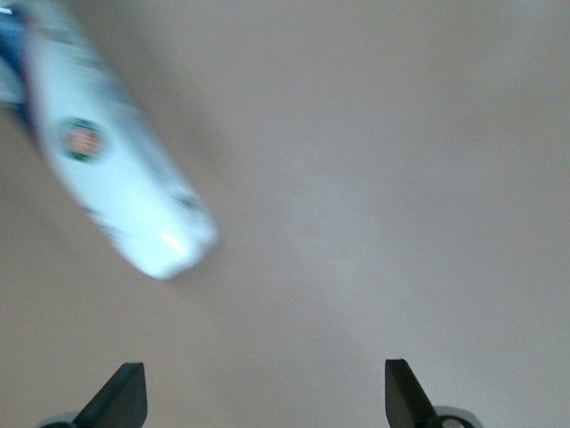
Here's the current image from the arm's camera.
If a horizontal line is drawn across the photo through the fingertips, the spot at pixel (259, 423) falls below it.
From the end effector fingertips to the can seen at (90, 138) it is 19.8 centimetres.
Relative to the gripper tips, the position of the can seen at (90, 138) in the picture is higher.
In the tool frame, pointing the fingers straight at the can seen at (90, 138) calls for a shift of 12.2 centimetres to the left and 10.0 centimetres up.
